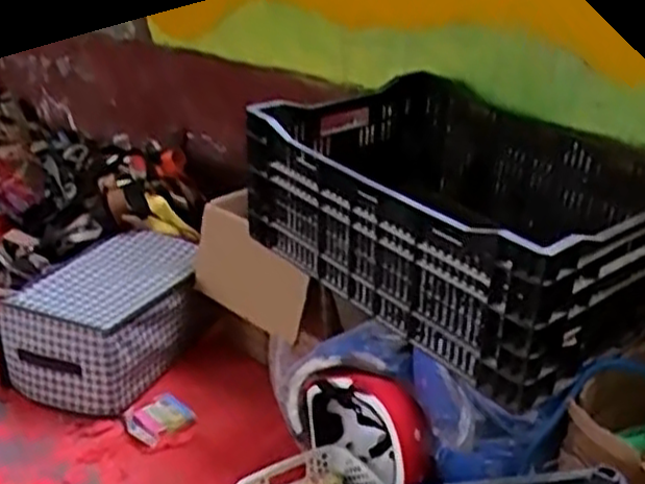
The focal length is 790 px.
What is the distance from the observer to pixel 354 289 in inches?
45.56

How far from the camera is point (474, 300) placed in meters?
0.989

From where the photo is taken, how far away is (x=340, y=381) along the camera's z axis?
4.007 feet

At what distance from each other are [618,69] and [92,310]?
1086 mm

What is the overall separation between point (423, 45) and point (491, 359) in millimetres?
763

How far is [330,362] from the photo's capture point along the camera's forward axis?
123.6 cm

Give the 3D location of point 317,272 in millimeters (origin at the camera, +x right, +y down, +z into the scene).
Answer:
(-8, 48, 1218)

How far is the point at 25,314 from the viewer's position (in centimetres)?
150.6

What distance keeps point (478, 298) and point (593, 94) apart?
0.470 metres

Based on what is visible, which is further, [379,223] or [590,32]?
[590,32]

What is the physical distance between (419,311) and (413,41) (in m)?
0.673

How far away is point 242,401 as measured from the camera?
59.18 inches

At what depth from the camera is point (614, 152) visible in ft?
3.895

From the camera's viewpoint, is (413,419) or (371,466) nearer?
(413,419)

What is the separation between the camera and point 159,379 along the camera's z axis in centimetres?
159.2

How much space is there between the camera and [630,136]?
1230 millimetres

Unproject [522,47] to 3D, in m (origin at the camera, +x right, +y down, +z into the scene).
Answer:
(0.337, -0.328, 1.313)

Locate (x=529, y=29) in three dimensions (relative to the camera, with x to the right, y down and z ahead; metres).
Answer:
(0.333, -0.341, 1.252)

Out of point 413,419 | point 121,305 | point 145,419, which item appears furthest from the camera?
point 121,305

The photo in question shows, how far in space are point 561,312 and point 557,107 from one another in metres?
0.516

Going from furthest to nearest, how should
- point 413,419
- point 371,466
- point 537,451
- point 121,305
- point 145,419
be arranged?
1. point 121,305
2. point 145,419
3. point 371,466
4. point 413,419
5. point 537,451

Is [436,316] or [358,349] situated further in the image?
[358,349]

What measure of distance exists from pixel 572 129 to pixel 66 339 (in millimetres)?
959
